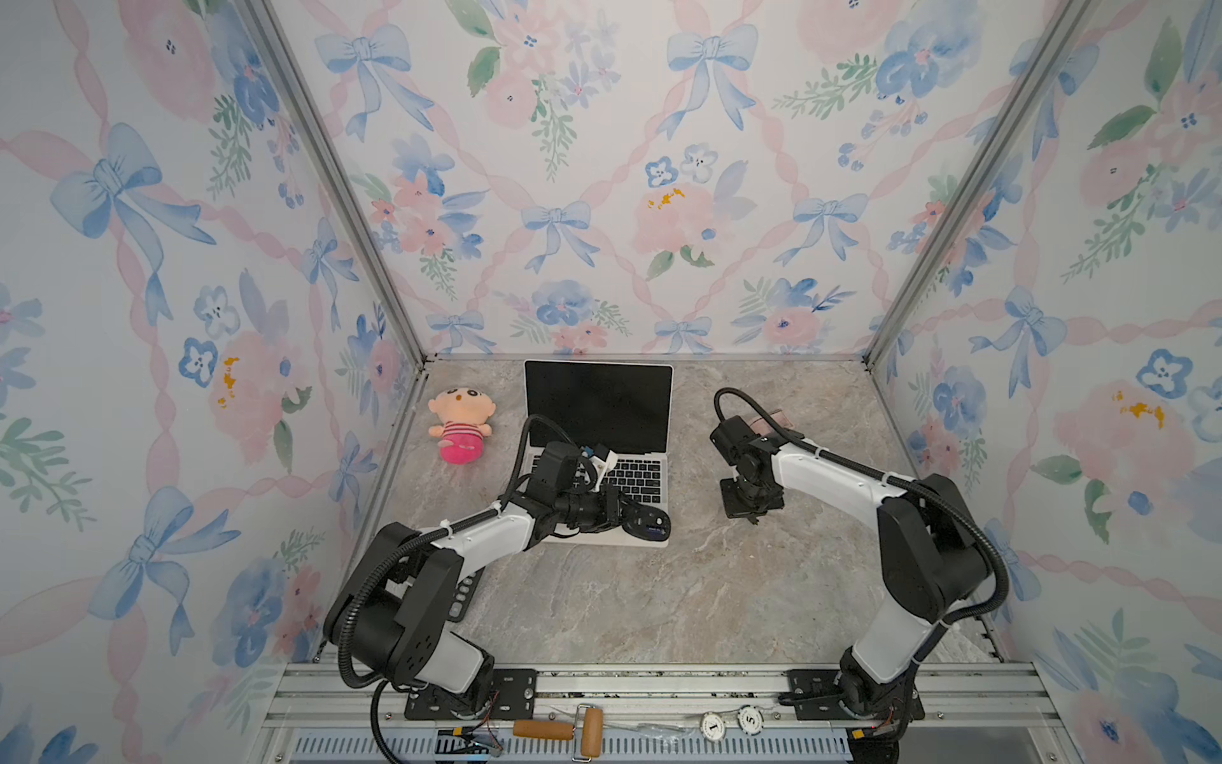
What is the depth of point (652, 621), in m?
0.83
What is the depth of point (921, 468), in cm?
107.4
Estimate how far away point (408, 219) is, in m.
0.97
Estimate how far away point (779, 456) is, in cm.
64.8
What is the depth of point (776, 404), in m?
1.14
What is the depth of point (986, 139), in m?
0.85
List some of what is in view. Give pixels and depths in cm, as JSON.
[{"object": "pink plush doll", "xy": [463, 413], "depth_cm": 103.5}]
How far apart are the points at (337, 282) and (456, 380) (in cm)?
34.6
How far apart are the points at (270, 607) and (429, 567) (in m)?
0.48
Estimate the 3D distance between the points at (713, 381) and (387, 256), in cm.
79.5
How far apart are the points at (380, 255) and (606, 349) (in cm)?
55.7
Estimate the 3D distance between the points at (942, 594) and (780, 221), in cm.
76.9
